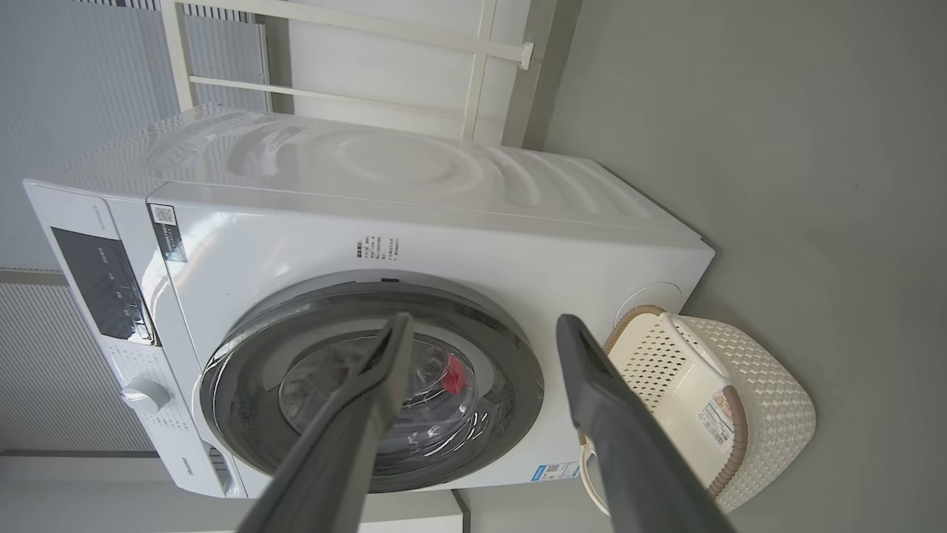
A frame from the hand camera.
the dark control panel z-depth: 39.6 centimeters
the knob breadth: 5.2 centimeters
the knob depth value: 46.5 centimeters
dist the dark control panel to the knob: 16.1 centimeters
